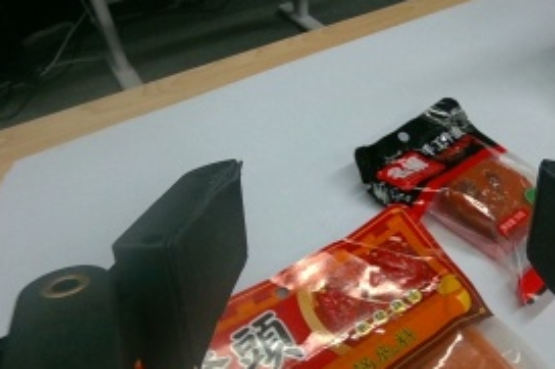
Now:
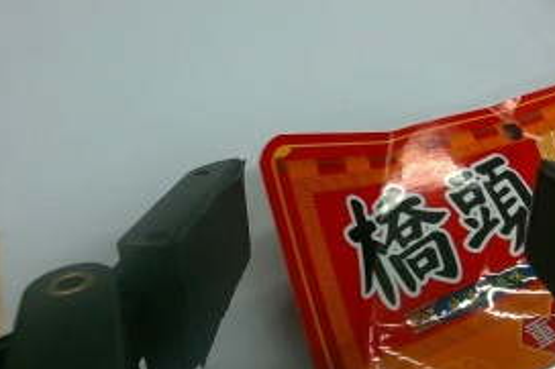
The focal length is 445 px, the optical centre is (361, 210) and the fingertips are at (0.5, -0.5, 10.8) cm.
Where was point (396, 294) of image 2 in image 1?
out of view
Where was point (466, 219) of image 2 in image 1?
[242, 359]
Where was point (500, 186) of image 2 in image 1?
[268, 332]
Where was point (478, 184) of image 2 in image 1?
[252, 334]
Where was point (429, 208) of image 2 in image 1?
[218, 358]
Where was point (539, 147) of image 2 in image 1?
[298, 299]
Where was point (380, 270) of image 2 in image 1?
out of view
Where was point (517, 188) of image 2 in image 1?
[279, 331]
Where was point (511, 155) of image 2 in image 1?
[278, 309]
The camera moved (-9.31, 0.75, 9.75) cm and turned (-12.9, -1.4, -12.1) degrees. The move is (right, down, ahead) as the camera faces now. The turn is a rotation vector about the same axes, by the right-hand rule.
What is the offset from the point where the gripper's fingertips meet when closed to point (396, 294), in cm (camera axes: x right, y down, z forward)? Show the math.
Same point in image 1: out of view, so can't triangulate
Estimated depth ≈ 11.7 cm
Right of the camera = (x − centre x) × depth ÷ focal length = (396 − 361) × 11.7 ÷ 445 = 0.9 cm
Down from the camera = (y − centre y) × depth ÷ focal length = (294 − 210) × 11.7 ÷ 445 = 2.2 cm
Offset = (right, down, depth) − fingertips = (0.9, 2.2, 11.7) − (0.5, -0.5, 10.8) = (0.4, 2.7, 0.9) cm
Between the fingers? no
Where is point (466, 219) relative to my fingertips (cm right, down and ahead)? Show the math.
Same point in image 1: (242, 359)
Lens distortion: small
Without the rotation = (242, 359) rotated by (12.9, 1.4, 12.1) degrees = (241, 229)
Parallax in x = 241 − 466 = -225 px
Pixels from centre = 241 − 361 = -120 px
Depth = (focal length × move right − pixels from centre × move ahead) ÷ parallax = (445 × (-9.31) − (-120) × 9.75) ÷ (-225) = (-4142.95 − (-1170)) ÷ (-225) = -2972.95 ÷ (-225) = 13.2 cm
Right of the camera = (x − centre x) × depth ÷ focal length = (466 − 361) × 13.2 ÷ 445 = 3.1 cm
Down from the camera = (y − centre y) × depth ÷ focal length = (219 − 210) × 13.2 ÷ 445 = 0.3 cm
Offset = (right, down, depth) − fingertips = (3.1, 0.3, 13.2) − (0.5, -0.5, 10.8) = (2.6, 0.8, 2.4) cm
Between the fingers? no
